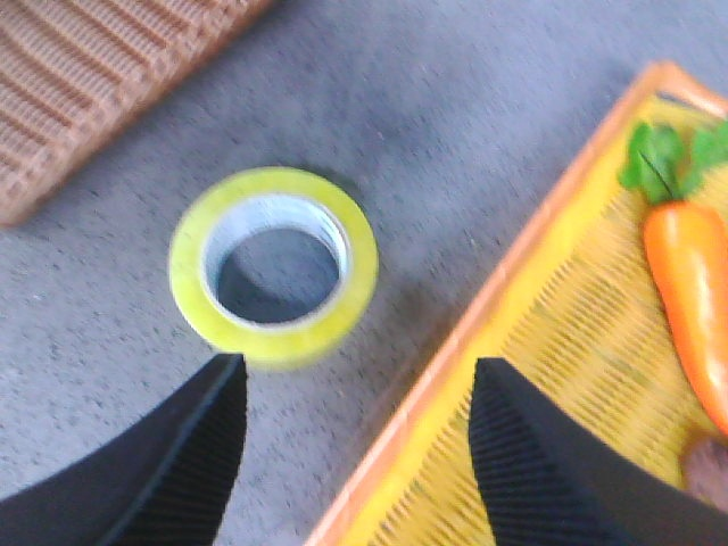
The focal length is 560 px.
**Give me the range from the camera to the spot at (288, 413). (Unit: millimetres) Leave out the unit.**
327

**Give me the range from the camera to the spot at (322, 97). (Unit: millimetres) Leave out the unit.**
384

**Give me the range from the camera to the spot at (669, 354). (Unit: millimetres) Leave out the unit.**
352

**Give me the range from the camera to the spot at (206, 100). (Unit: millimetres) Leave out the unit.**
370

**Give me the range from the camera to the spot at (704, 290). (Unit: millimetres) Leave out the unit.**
332

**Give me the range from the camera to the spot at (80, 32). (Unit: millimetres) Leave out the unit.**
354

